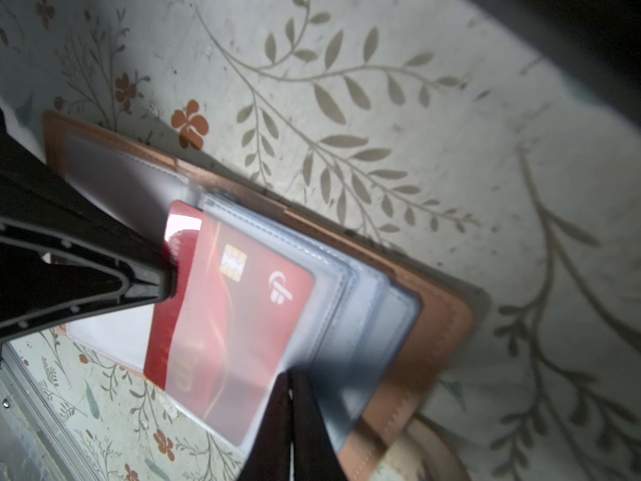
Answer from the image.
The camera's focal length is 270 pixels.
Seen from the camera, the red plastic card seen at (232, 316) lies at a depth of 3.7 in.
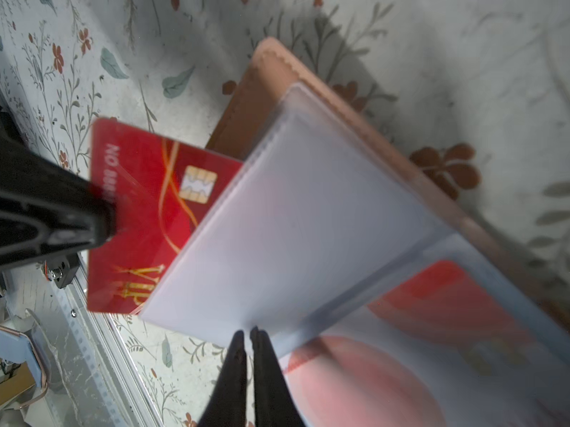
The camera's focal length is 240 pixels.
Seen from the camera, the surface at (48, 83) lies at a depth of 6.8 in.
